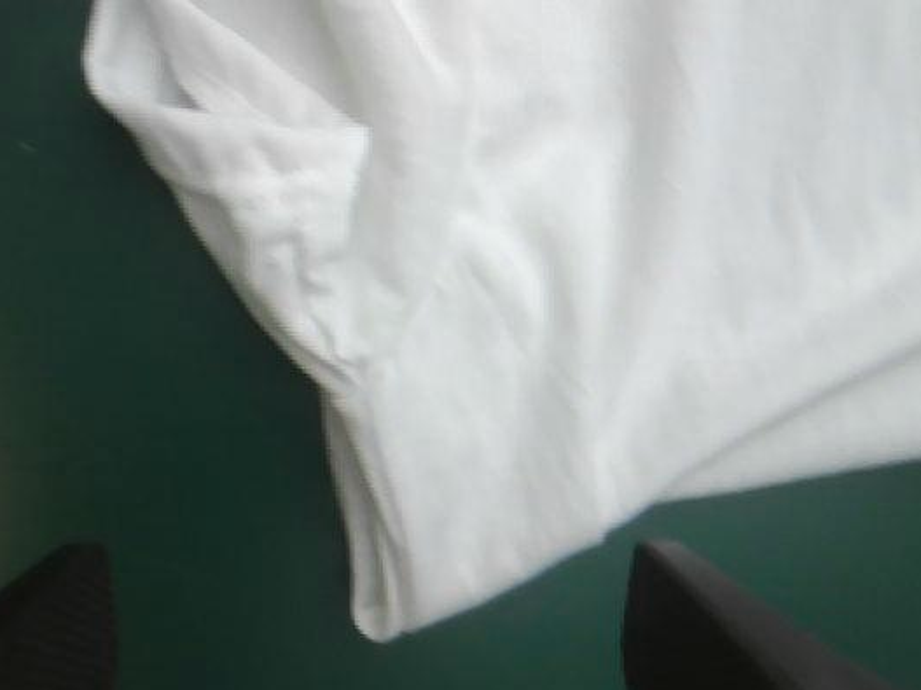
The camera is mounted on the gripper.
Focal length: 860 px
Q1. What's the vertical misalignment between the gripper heading and the white T-shirt located at column 589, row 257, seen in the wrist cam?
A1. In the wrist view, the vertical jog that puts the tool tip in line with the white T-shirt located at column 589, row 257 is 21mm up.

Q2. how much further forward from the jaw tips to the white T-shirt located at column 589, row 257
A2. The approach-axis offset between the TCP and the white T-shirt located at column 589, row 257 is 122mm.

Q3. Lateral offset direction of the white T-shirt located at column 589, row 257 relative to the TCP: left or right?
A3. To bring the tool in line with the white T-shirt located at column 589, row 257, nudge it right.

